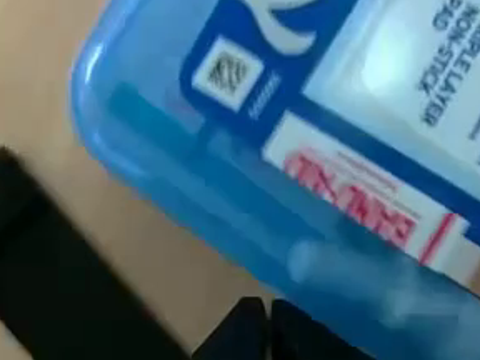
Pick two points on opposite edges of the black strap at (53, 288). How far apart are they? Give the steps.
Physical span ≈ 2.4 cm
Opposite edges: (8, 328), (95, 253)
Span in pixels = √((95 − 8)² + (328 − 253)²) = 115 px
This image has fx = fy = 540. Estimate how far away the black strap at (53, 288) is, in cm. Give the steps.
Depth = focal length × physical span ÷ span in pixels = 540 × 2.4 ÷ 115 = 11.3 cm
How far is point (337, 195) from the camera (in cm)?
8.6
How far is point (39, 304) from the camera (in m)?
0.111
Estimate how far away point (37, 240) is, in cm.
11.1
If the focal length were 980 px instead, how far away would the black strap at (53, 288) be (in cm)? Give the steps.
Depth = focal length × physical span ÷ span in pixels = 980 × 2.4 ÷ 115 = 20.5 cm
